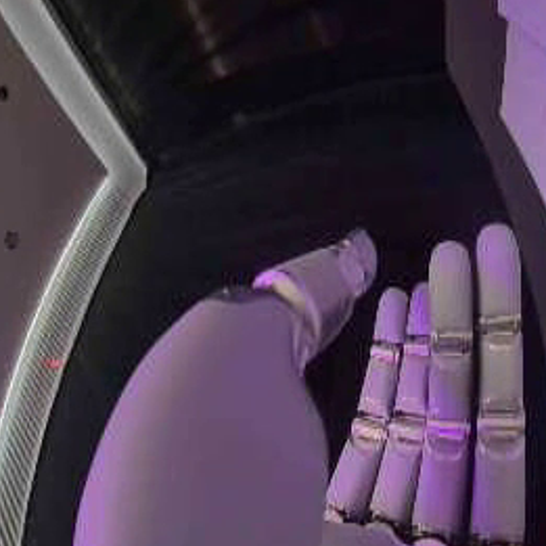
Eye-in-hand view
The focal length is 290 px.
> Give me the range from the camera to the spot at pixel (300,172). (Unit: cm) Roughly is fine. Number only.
108
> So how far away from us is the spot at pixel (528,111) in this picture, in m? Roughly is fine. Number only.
0.21
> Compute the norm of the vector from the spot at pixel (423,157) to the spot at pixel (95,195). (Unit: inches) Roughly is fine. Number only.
66
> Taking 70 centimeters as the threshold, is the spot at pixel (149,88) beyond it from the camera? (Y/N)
Y
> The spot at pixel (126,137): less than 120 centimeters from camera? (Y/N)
N
